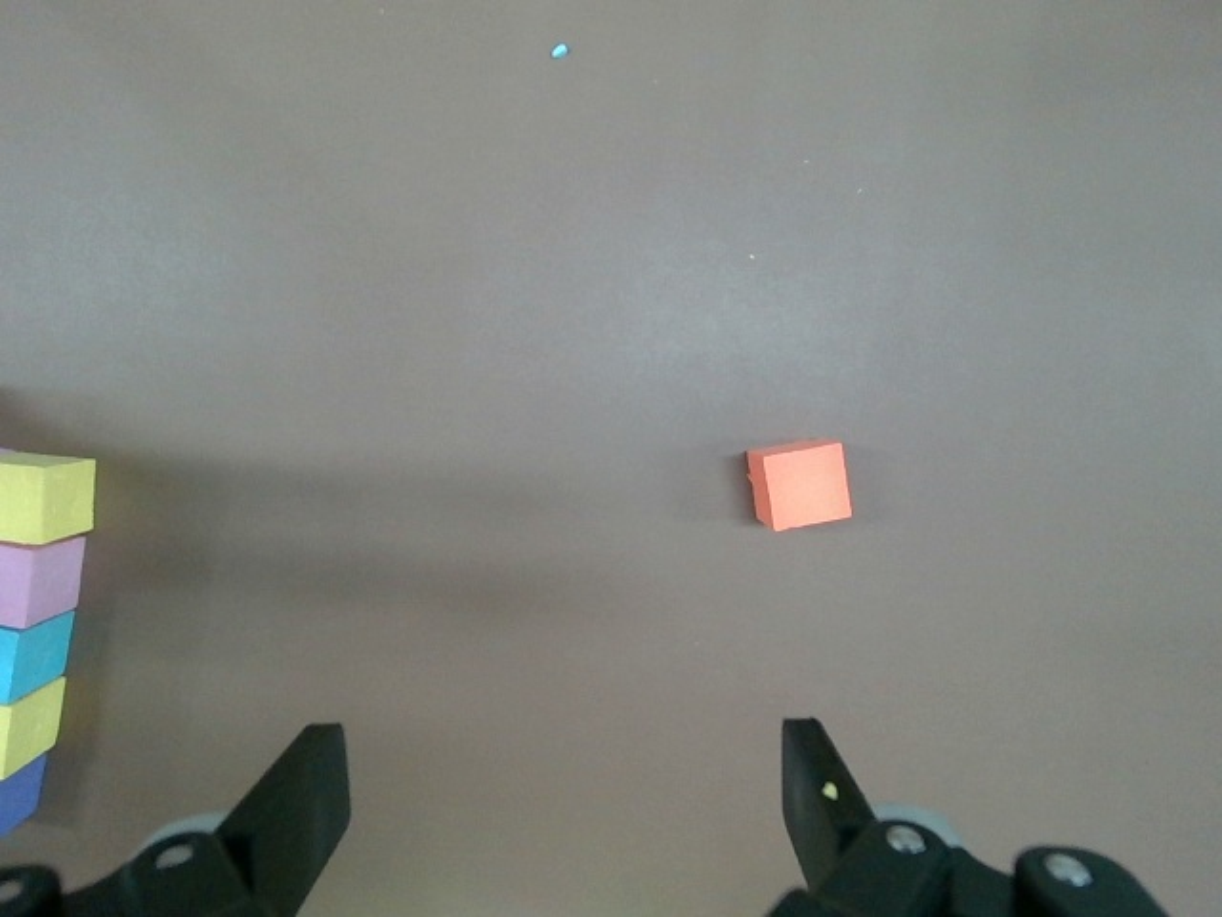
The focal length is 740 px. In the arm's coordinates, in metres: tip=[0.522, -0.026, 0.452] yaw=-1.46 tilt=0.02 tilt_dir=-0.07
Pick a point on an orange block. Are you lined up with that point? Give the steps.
Orange block: at (799, 478)
Where the gripper would land: (596, 478)
Offset right in the picture ≈ 0.155 m
Offset up in the picture ≈ 0.005 m
Picture right, in the arm's axes = (cos(yaw), sin(yaw)) = (cos(-1.46), sin(-1.46)) = (0.111, -0.994)
Picture up, in the arm's axes = (-sin(yaw), cos(yaw)) = (0.994, 0.111)
Move = offset right * picture right + offset up * picture up = 0.155 * (0.111, -0.994) + 0.005 * (0.994, 0.111) = (0.022, -0.154) m
Target = tip + move = (0.522, -0.026) + (0.022, -0.154) = (0.544, -0.180) m
Length of the move = sqrt(0.022^2 + (-0.154)^2) = 0.156 m
Lined up (within 0.02 m)? 0.156 >= 0.02, so no
